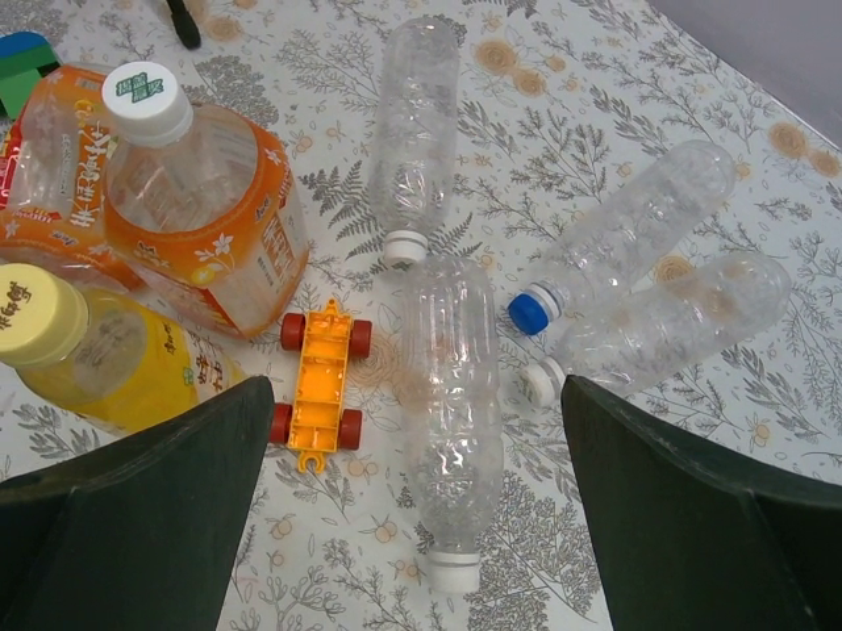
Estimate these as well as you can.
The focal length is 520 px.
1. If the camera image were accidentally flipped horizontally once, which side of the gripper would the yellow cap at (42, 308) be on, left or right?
Right
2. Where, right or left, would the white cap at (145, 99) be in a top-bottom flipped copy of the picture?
Left
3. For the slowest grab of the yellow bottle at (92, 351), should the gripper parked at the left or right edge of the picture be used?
Right
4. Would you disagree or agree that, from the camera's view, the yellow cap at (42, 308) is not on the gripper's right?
Agree
